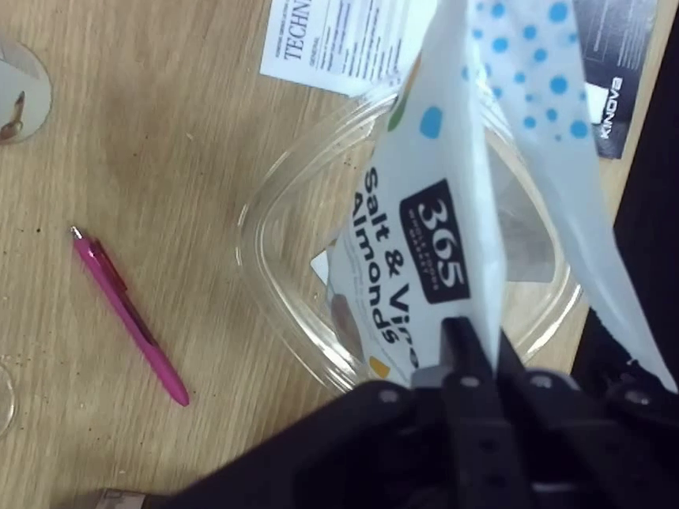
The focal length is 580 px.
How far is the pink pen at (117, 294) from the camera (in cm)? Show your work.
Actual size ≈ 13.7 cm
Endpoints: (75, 227), (187, 403)
Apparent size = √((187 − 75)² + (403 − 227)²) = 209 px
Depth = focal length × actual size ÷ apparent size = 580 × 13.7 ÷ 209 = 38.0 cm
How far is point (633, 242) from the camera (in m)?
1.328
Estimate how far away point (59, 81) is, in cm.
36.1
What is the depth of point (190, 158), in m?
0.381
